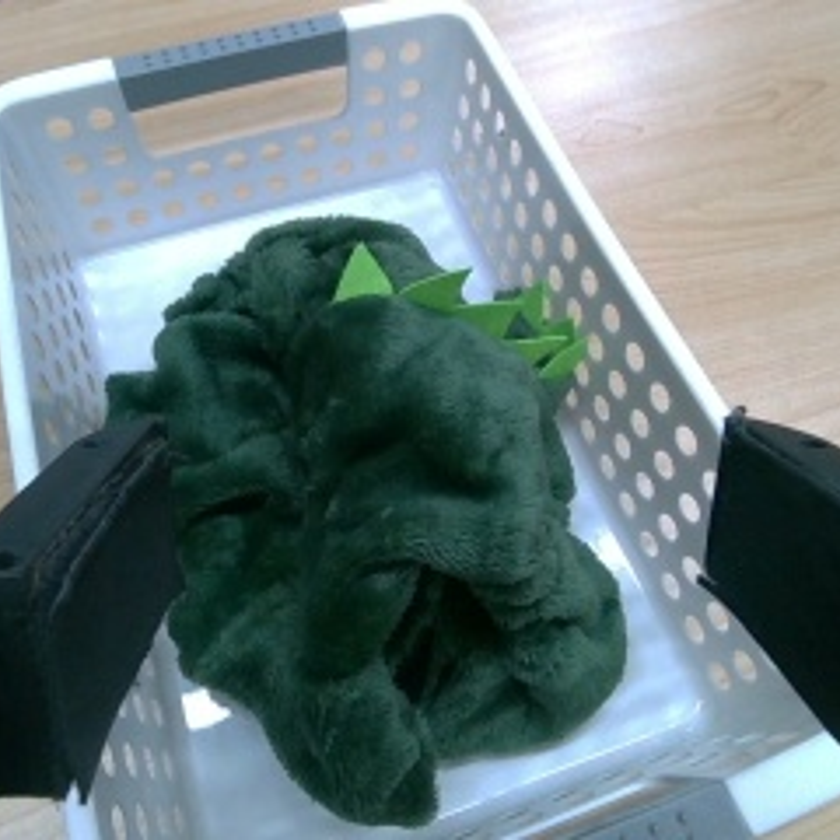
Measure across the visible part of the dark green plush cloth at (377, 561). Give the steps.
Real size ≈ 16.7 cm
Edge pixels: (273, 228), (441, 762)
Size in the image = √((441 − 273)² + (762 − 228)²) = 560 px
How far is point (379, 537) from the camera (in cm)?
15.9
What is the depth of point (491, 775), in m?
0.22
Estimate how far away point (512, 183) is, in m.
0.26
